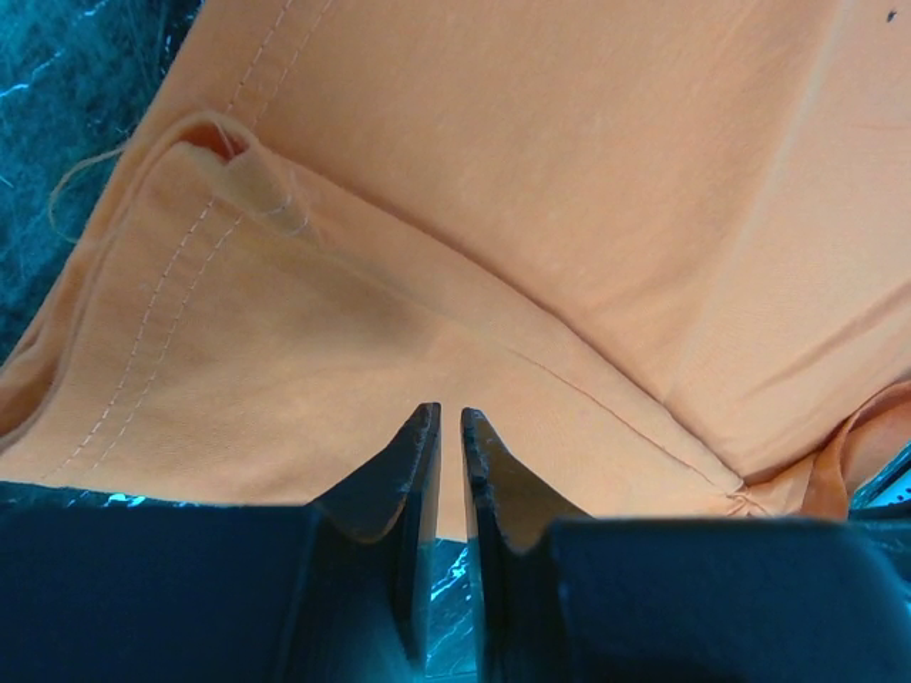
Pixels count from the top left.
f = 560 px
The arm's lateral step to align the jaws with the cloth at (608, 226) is 4.8 cm right.
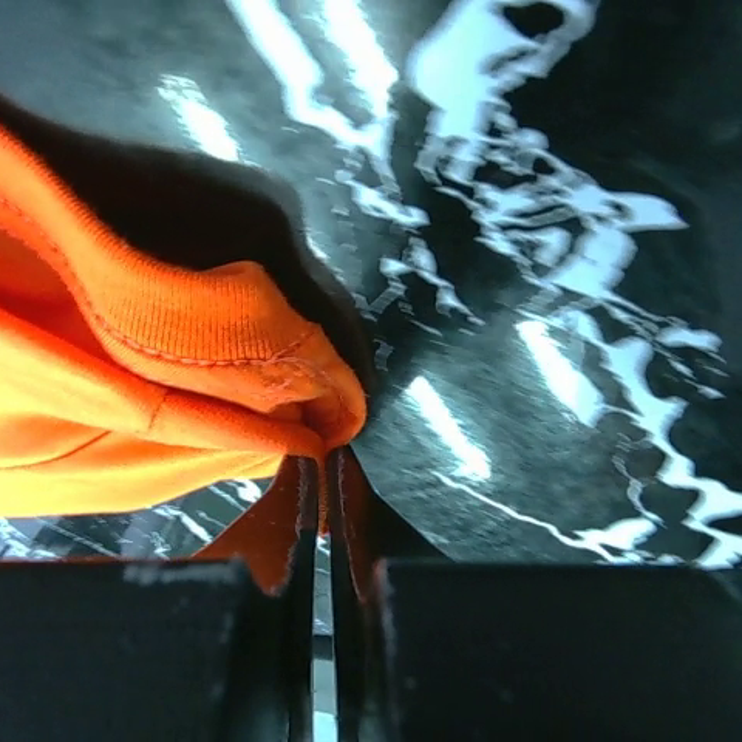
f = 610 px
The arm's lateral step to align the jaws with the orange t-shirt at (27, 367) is 6.3 cm left.
